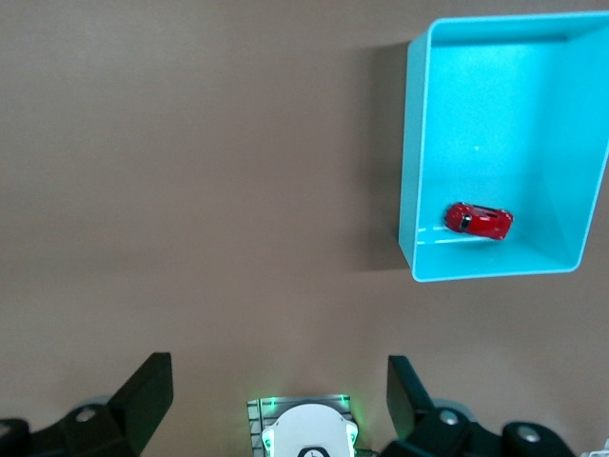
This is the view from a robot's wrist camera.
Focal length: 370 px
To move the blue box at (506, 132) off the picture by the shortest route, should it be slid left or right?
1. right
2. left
1. right
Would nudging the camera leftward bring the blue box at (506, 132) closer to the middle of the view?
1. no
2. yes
1. no
